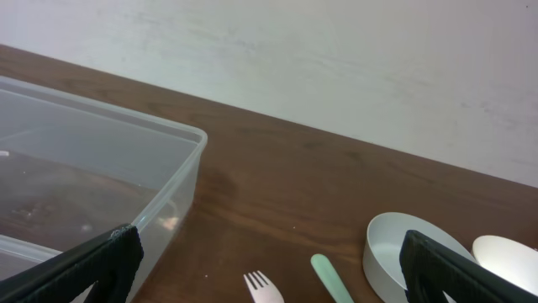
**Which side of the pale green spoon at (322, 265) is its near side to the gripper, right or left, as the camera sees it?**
left

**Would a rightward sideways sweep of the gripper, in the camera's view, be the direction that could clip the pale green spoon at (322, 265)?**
yes

